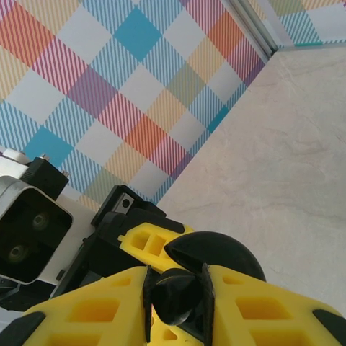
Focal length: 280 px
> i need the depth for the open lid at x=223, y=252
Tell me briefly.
The distance from the camera to the open lid at x=223, y=252 is 0.110 m.
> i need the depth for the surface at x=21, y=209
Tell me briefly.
The distance from the camera to the surface at x=21, y=209 is 0.132 m.
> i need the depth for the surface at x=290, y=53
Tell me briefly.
The distance from the camera to the surface at x=290, y=53 is 0.717 m.
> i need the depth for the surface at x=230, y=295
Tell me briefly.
The distance from the camera to the surface at x=230, y=295 is 0.069 m.
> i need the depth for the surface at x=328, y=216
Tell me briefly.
The distance from the camera to the surface at x=328, y=216 is 0.419 m.
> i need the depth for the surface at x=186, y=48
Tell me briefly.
The distance from the camera to the surface at x=186, y=48 is 0.728 m.
